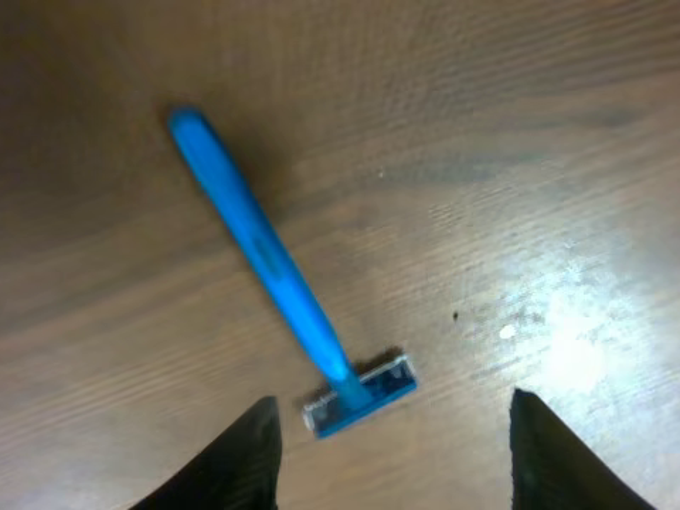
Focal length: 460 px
1. Depth estimate for the spot at (607, 422), please. Round it.
~7 inches
2. Camera-to-spot at (578, 184) range? Round it.
~6 inches
3. How far is the spot at (186, 98) from me, looking through this camera? Round it.
~5 inches
